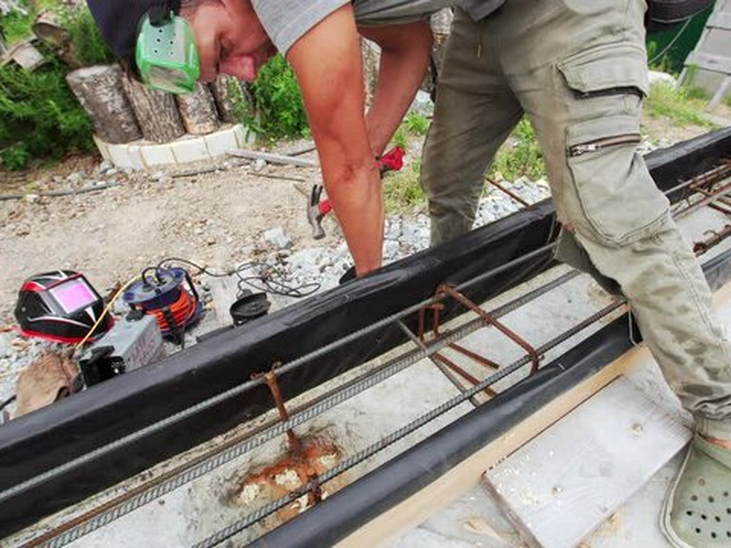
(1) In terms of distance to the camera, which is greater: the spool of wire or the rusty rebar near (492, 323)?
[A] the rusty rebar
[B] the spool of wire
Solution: B
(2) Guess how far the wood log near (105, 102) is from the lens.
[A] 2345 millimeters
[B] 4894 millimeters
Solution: A
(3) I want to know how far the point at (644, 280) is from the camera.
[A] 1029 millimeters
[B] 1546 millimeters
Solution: A
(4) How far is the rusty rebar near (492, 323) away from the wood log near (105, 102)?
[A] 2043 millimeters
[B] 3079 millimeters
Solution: A
